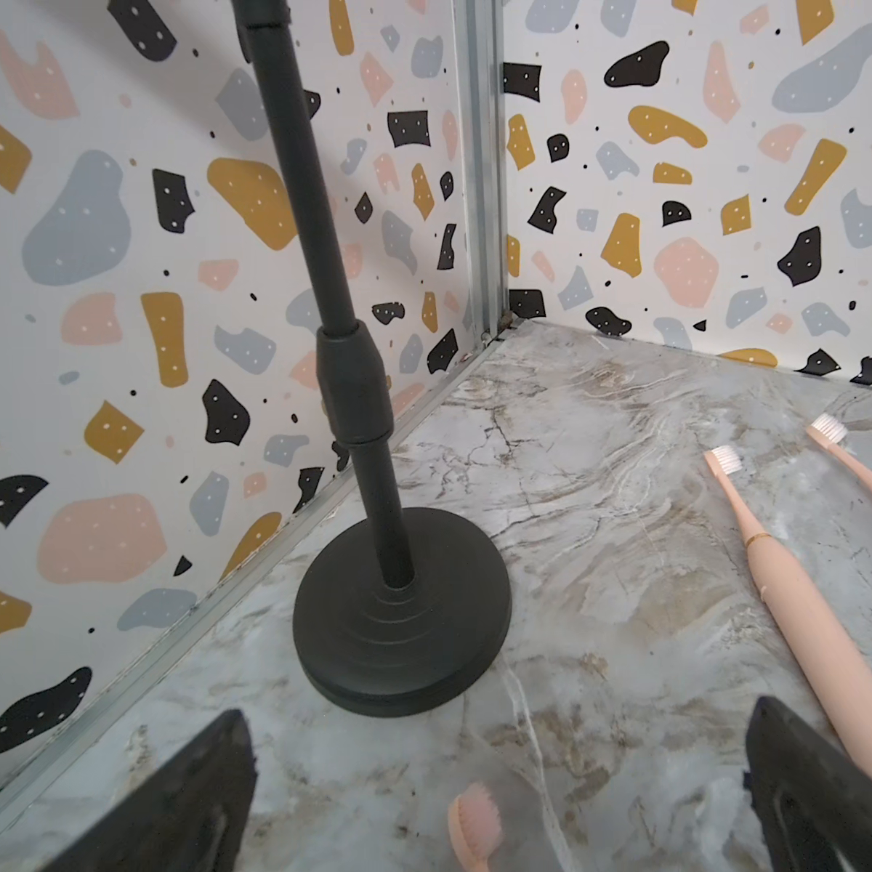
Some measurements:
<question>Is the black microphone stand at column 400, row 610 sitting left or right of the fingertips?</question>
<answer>left</answer>
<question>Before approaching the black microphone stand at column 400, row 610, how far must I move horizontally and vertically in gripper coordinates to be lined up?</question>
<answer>left 0.046 m, down 0.087 m</answer>
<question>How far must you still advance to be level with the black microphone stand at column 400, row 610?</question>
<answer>0.122 m</answer>
